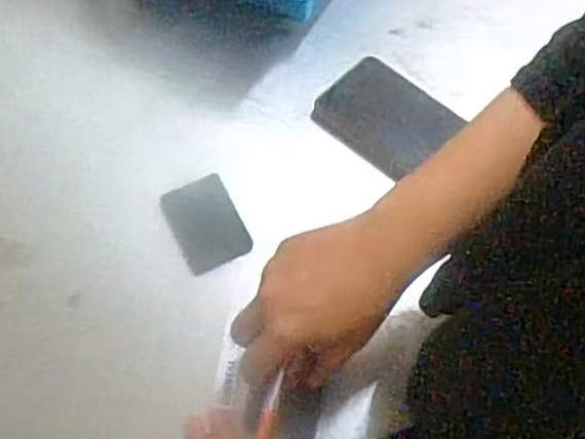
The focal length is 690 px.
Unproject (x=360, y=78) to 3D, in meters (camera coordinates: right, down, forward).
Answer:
(0.061, -0.126, 0.625)

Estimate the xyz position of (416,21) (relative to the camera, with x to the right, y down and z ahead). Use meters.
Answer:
(0.121, -0.195, 0.692)

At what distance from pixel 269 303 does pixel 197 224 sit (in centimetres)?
16.3

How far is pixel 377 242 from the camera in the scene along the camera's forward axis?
0.410m

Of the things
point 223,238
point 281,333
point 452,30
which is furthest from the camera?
point 452,30

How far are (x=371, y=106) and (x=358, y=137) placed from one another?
1.22 inches

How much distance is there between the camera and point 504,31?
69.6 centimetres

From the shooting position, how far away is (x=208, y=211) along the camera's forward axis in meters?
0.561

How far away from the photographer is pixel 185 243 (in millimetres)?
554

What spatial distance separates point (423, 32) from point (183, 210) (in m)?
0.307

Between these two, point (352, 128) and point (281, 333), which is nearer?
point (281, 333)

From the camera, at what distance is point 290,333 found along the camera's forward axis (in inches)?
15.95

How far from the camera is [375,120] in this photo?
612 millimetres

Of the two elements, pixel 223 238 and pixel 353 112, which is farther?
pixel 353 112

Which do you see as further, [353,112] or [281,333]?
[353,112]

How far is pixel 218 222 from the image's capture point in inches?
21.99

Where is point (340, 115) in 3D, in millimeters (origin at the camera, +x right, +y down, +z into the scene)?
(42, -91, 613)

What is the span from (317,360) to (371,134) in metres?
0.239

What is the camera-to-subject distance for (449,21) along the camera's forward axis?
69.3 centimetres

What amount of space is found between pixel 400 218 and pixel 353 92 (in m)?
0.236

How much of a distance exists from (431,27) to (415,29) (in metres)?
0.018

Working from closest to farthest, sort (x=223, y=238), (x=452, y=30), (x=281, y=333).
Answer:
1. (x=281, y=333)
2. (x=223, y=238)
3. (x=452, y=30)

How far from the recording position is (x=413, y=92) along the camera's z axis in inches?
24.53
